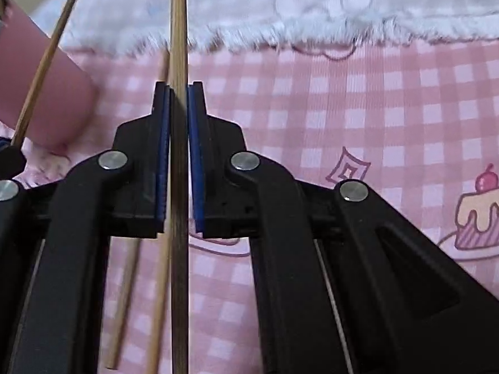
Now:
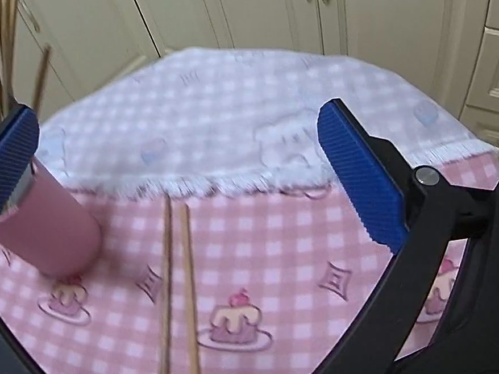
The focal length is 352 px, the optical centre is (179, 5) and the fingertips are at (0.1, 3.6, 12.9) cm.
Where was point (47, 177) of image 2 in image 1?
[23, 22]
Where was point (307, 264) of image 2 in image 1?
[316, 146]
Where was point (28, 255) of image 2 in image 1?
[0, 112]
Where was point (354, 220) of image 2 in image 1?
[381, 94]
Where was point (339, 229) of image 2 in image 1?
[361, 103]
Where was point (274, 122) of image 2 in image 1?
out of view
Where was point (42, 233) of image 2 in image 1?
[17, 89]
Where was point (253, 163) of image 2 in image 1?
[265, 12]
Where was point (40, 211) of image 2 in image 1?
[13, 63]
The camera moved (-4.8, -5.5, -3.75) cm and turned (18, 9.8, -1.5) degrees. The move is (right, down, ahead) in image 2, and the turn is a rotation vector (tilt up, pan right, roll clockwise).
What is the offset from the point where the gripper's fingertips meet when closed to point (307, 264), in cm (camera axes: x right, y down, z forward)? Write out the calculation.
Same point in image 1: (316, 146)
Lens distortion: too large to triangulate
Estimated depth ≈ 19.4 cm
Right of the camera ≈ 9.4 cm
Down from the camera ≈ 19.2 cm
From the fingertips = (right, down, depth) - fingertips = (9.4, 19.2, 19.4) - (0.1, 3.6, 12.9) = (9.3, 15.6, 6.5) cm
Between the fingers? no
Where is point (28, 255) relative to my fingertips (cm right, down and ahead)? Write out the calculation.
Same point in image 1: (0, 112)
Lens distortion: too large to triangulate
Estimated depth ≈ 20.6 cm
Right of the camera ≈ -12.0 cm
Down from the camera ≈ 19.8 cm
From the fingertips = (right, down, depth) - fingertips = (-12.0, 19.8, 20.6) - (0.1, 3.6, 12.9) = (-12.1, 16.2, 7.7) cm
Between the fingers? no
